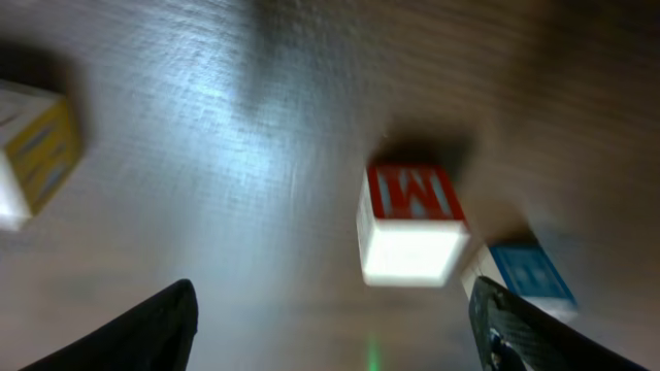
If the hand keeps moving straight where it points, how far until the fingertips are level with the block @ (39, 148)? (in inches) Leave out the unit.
0.8
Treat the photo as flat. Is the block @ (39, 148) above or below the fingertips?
above
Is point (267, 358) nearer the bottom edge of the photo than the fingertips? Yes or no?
yes
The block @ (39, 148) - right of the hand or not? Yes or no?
no
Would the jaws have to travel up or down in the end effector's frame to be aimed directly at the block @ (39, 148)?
up
